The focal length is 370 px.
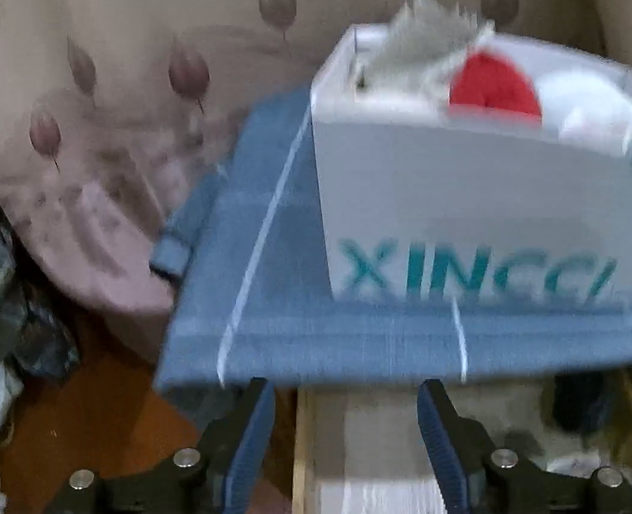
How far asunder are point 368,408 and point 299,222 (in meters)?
0.237

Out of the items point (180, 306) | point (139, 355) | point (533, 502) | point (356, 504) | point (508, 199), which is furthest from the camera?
point (139, 355)

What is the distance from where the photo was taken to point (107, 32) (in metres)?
0.380

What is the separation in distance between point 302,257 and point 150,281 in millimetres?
441

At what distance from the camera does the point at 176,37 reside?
0.434 meters

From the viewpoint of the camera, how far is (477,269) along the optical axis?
0.188 metres

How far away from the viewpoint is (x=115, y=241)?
587 mm

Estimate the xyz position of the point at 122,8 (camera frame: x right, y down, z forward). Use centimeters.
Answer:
(-27.2, -34.6, 37.2)

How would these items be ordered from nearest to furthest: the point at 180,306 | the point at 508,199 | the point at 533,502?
the point at 533,502, the point at 508,199, the point at 180,306

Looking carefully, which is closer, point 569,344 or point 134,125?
point 569,344

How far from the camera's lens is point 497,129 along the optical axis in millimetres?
131

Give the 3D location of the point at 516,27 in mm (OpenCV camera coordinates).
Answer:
(265, -323, 380)

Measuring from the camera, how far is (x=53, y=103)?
435 mm

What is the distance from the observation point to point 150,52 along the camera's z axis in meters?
0.425

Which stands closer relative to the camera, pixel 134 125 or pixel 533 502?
pixel 533 502

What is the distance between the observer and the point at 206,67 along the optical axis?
48.2 centimetres

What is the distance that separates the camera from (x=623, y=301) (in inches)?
7.06

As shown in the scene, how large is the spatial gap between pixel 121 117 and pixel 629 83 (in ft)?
2.083

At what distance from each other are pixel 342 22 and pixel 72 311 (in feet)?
3.227

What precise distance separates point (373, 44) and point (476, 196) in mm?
226

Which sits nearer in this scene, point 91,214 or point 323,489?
point 323,489

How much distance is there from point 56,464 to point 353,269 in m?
0.871

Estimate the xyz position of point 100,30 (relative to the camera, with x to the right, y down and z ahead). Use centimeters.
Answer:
(-30.3, -31.6, 37.6)
